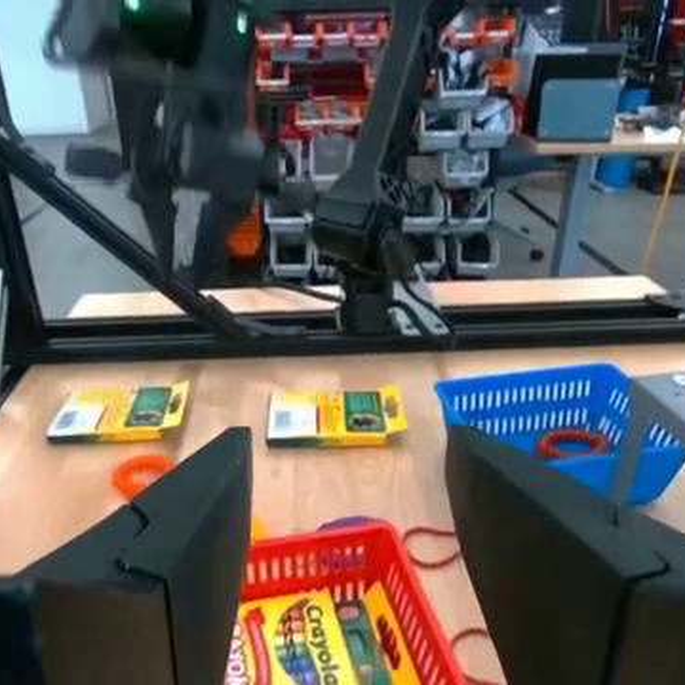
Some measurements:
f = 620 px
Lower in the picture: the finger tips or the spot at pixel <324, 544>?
the spot at pixel <324, 544>
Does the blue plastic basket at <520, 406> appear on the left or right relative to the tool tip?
right
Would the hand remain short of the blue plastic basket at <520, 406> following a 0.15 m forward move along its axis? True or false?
true
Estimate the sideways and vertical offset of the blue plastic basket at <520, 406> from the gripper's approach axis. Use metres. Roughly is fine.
right: 0.18 m, down: 0.17 m
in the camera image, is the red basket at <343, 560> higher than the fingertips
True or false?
false
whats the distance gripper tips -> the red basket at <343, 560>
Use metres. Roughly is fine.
roughly 0.27 m
